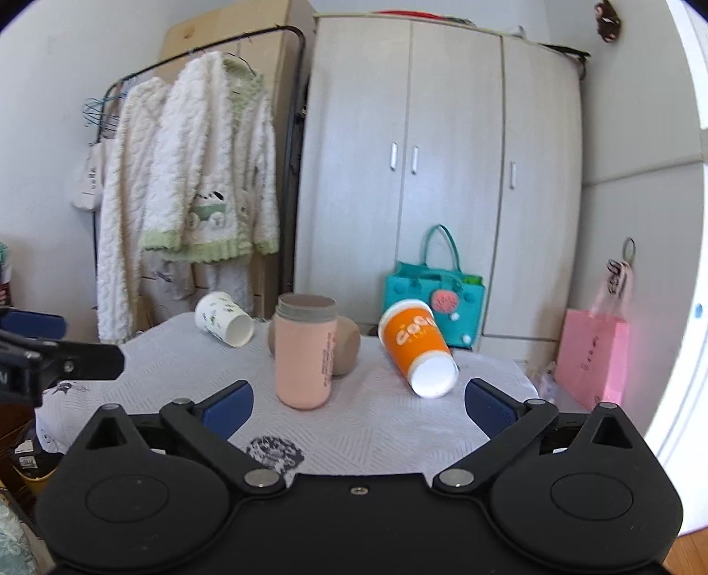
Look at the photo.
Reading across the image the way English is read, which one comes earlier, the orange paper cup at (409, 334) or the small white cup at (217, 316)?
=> the small white cup
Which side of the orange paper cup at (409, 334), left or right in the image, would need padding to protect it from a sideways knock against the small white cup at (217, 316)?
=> left
